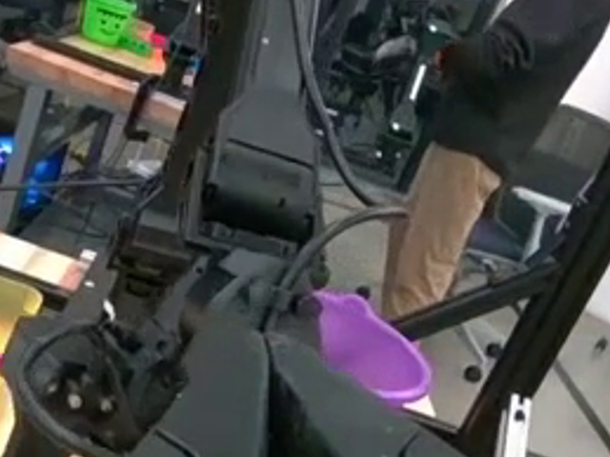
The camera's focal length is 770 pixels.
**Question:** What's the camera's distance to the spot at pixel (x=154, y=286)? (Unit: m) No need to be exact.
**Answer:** I'd say 0.71 metres.

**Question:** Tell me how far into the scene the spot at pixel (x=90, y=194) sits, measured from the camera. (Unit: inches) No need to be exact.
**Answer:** About 119 inches from the camera.

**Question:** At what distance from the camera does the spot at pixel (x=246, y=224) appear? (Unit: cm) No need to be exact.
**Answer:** Estimated at 42 centimetres.

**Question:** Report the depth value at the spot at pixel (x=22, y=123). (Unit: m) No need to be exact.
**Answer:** 1.96 metres, roughly.

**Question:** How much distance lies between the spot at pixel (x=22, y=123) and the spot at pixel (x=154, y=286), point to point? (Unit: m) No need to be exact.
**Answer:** Best guess: 1.43 metres.

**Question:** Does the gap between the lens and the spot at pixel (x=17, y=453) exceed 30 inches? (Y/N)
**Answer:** N.

